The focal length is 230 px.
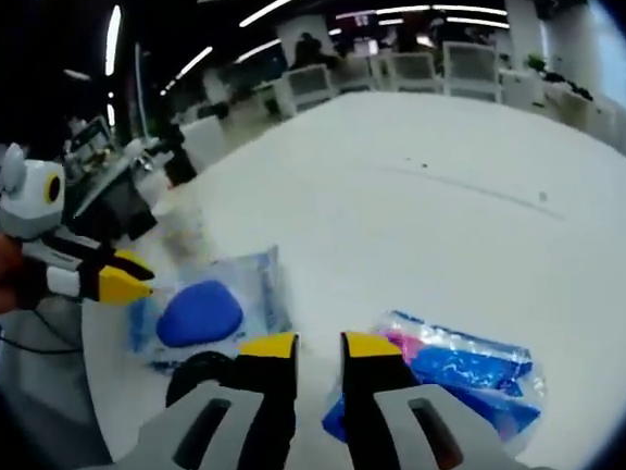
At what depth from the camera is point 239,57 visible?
307.1 cm

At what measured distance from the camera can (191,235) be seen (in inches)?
10.96

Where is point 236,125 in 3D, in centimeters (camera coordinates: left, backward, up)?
(143.2, -380.4, 204.4)

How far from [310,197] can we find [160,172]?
23.6 centimetres

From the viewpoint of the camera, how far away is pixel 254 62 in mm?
3186

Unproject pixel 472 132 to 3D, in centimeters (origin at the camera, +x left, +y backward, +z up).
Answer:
(-34.2, -37.0, 21.8)

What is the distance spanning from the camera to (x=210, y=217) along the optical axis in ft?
1.193

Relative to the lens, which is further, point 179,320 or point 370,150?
point 370,150

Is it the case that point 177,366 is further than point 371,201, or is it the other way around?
point 371,201

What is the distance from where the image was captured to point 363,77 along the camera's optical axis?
232.9cm

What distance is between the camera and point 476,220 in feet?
0.694

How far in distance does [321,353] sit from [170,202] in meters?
0.265

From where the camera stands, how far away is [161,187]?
28.8 centimetres

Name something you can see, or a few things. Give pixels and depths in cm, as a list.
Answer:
- blue-pink packet [464,372]: 11.0 cm

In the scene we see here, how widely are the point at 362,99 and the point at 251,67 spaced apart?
12.311ft

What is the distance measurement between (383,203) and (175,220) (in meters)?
0.260

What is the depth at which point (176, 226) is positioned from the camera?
0.258m

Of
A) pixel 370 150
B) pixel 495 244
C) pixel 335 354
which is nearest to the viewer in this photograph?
pixel 335 354
